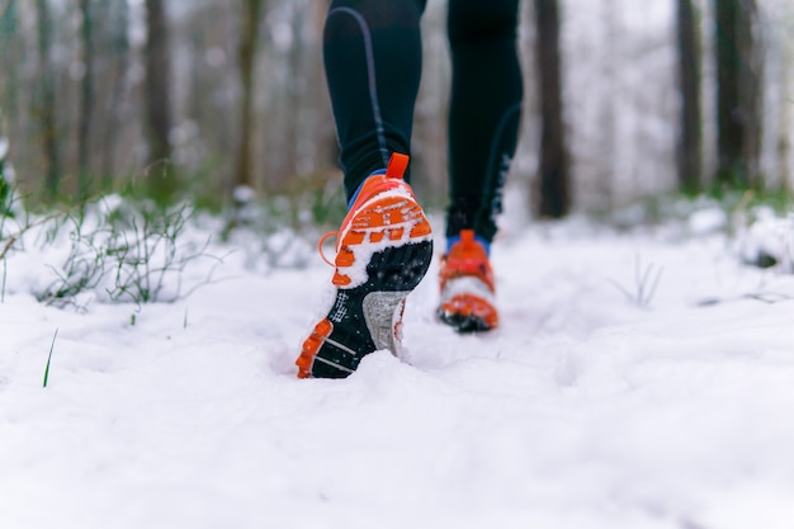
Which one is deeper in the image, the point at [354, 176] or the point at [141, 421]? The point at [354, 176].
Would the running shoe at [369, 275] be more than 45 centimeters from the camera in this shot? Yes.
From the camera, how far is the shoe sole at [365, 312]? About 79.3 centimeters.
